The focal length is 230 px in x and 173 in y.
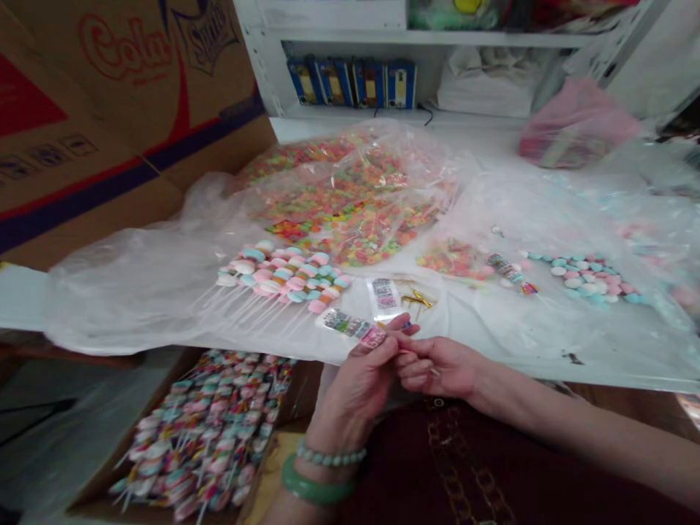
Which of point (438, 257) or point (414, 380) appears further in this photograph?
point (438, 257)

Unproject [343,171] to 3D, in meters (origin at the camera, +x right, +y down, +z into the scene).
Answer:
(-0.012, -0.288, 0.575)

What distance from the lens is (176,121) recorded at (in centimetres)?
52.9

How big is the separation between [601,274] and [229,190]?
0.792 m

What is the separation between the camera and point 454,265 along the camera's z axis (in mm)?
411

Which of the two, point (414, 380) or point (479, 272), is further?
point (479, 272)

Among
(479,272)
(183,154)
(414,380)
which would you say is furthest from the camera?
(183,154)

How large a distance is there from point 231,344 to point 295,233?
0.293m

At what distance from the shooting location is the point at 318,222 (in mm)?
584

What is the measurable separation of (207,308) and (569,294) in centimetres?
62.7

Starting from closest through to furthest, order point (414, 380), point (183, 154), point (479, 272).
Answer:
point (414, 380), point (479, 272), point (183, 154)

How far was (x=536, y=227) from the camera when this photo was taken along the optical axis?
0.315 metres

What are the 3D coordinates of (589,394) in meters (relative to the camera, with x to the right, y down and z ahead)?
(0.727, 0.545, 0.581)

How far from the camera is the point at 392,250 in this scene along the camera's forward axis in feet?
1.599

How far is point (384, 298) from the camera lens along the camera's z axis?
420 mm

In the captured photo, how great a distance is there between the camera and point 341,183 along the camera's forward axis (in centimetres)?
58.7

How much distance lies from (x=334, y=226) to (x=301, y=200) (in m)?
0.120

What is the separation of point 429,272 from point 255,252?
0.313 metres

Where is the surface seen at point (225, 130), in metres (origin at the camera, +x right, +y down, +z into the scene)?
(-0.287, -0.421, 0.638)

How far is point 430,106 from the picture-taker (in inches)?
39.66

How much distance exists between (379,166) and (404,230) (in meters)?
0.235

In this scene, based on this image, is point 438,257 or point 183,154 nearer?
point 438,257

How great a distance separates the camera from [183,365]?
26.24 inches
